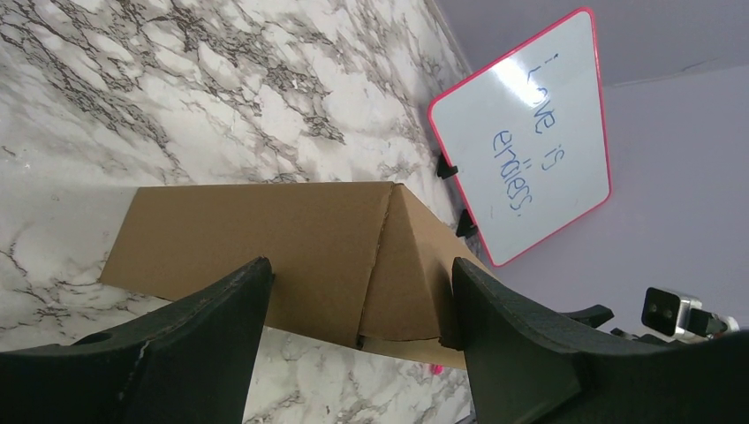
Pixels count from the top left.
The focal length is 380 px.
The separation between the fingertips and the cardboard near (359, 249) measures 1.5 cm.
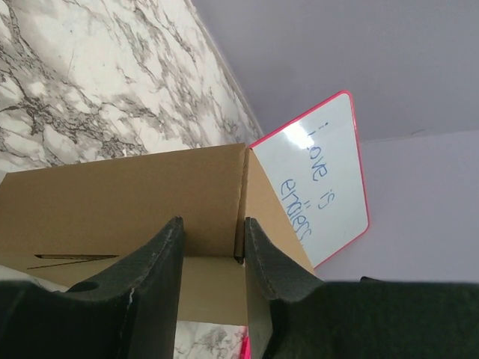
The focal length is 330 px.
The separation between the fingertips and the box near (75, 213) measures 8.7 cm.
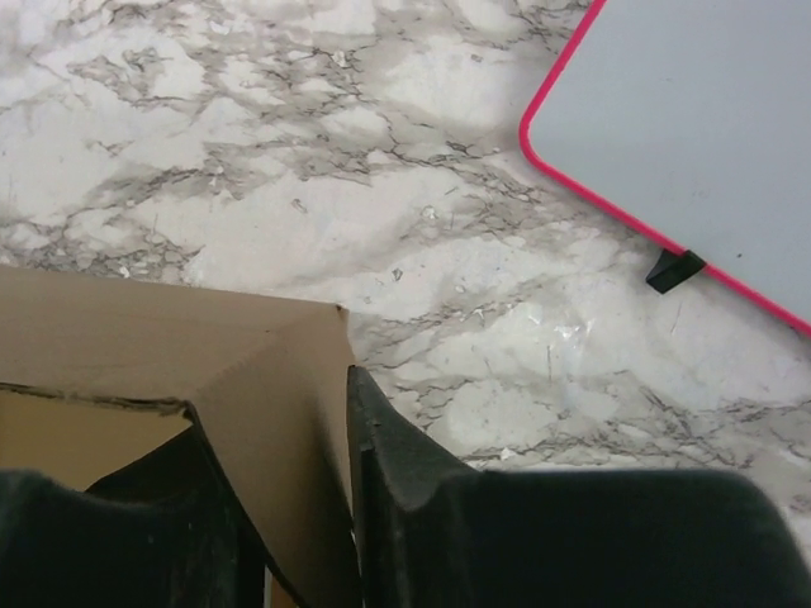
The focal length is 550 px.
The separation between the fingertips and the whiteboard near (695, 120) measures 25.7 cm.
